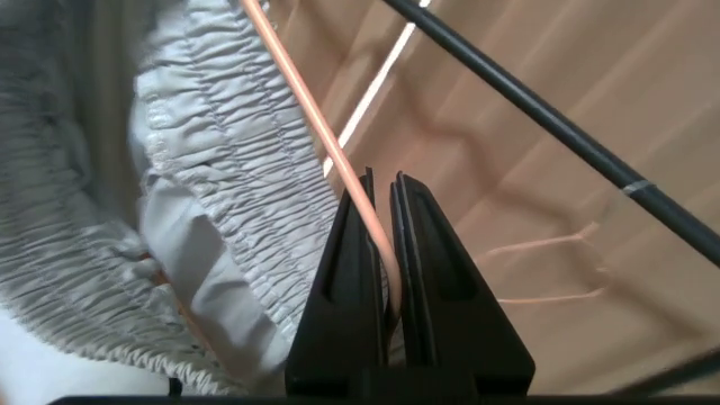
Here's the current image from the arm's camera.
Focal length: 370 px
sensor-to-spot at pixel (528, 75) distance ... 56 cm
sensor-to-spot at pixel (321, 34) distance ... 68 cm
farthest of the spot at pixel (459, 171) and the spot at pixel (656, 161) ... the spot at pixel (459, 171)
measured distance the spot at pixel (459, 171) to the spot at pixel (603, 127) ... 24 cm
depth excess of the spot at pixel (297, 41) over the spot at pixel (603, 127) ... 18 cm
